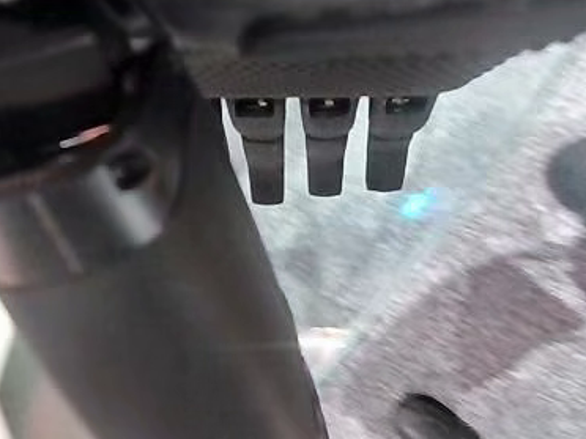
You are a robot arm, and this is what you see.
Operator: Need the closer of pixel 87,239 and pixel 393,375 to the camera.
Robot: It's pixel 87,239.
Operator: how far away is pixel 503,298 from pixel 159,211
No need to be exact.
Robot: About 563 mm apart.
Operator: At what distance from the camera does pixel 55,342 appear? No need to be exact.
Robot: Somewhere near 68 mm.
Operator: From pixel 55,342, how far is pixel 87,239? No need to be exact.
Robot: Around 19 mm.
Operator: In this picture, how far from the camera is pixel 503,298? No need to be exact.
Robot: I'd say 555 mm.
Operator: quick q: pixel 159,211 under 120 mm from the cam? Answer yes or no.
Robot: Yes
